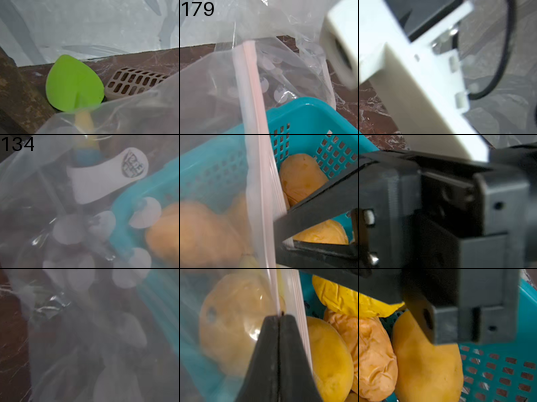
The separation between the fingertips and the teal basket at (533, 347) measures 26.9 cm.
